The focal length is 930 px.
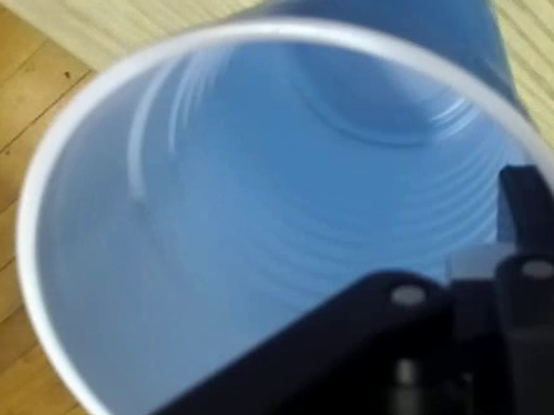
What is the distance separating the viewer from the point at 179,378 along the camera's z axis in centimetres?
17.8

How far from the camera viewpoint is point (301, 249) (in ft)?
0.691

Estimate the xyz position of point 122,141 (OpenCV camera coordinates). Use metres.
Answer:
(-0.028, -0.012, 0.176)

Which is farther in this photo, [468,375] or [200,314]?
[200,314]

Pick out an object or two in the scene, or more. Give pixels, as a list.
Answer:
- blue cup (319,164)

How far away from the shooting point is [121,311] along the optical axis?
6.88 inches

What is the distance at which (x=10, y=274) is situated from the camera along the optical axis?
4.370 feet

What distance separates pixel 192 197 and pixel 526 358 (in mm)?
114

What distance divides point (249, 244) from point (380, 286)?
0.277 feet

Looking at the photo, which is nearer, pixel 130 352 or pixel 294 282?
pixel 130 352

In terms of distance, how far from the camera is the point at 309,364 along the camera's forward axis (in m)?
0.107

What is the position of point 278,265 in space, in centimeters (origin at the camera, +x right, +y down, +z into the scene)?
(0.1, 1.3, 20.6)

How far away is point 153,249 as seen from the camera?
0.186 meters

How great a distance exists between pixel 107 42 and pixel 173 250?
0.128 m

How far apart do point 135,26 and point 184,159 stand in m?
0.108

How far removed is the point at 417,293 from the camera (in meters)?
0.121

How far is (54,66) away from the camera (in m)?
1.137
